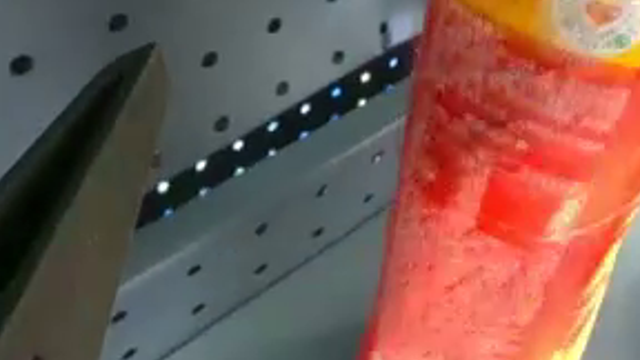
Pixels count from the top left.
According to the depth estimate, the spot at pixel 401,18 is 23.6 centimetres from the camera.
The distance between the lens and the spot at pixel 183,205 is 22.5 centimetres.
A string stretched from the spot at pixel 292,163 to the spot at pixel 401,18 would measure 5.9 centimetres.
